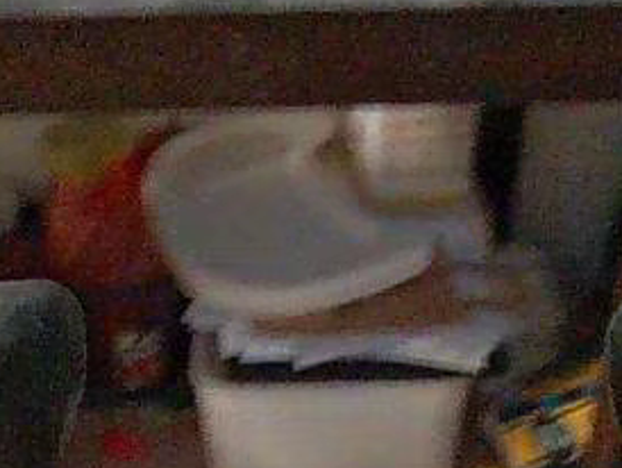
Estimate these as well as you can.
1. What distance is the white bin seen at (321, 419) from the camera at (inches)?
40.0 in.
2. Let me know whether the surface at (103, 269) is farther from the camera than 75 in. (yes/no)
No.
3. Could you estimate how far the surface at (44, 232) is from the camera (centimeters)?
120.2 cm.
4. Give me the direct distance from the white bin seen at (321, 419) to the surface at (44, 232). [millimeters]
455 mm.
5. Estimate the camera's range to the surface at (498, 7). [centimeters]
57.6 cm.
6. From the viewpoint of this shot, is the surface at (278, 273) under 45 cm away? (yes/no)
No.
